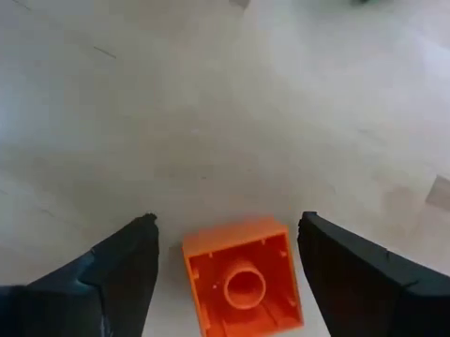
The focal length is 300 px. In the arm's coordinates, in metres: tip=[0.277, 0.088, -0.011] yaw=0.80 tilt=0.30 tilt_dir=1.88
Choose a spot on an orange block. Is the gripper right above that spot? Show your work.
Orange block: at (241, 275)
Spot straight below the gripper: (229, 224)
Error right in the image ≈ 0.001 m
Error up in the image ≈ -0.012 m
Image right, in the arm's axes = (cos(yaw), sin(yaw)) = (cos(0.80), sin(0.80)) = (0.697, 0.717)
Image up, in the arm's axes = (-sin(yaw), cos(yaw)) = (-0.717, 0.697)
Move = error right × image right + error up × image up = 0.001 × (0.697, 0.717) + (-0.012) × (-0.717, 0.697) = (0.009, -0.008) m
Target = tip + move = (0.277, 0.088) + (0.009, -0.008) = (0.286, 0.080) m
Length of the move = √(0.009² + (-0.008)²) = 0.012 m
Lined up (within 0.02 m)? 0.012 < 0.02, so yes
